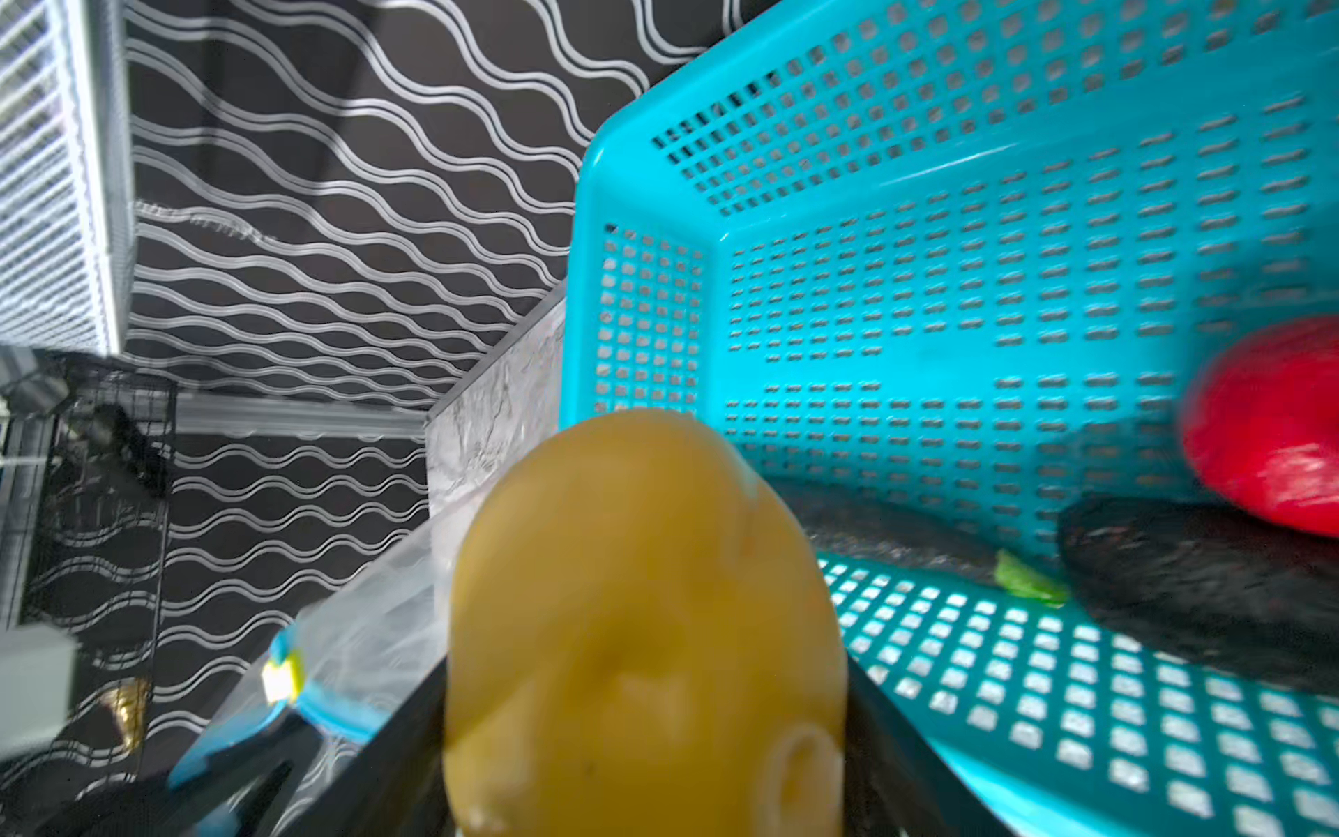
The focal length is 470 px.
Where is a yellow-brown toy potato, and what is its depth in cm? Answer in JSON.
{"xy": [646, 616], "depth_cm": 6.5}
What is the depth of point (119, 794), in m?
0.176
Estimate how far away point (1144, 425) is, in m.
0.183
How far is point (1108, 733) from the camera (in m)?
0.134
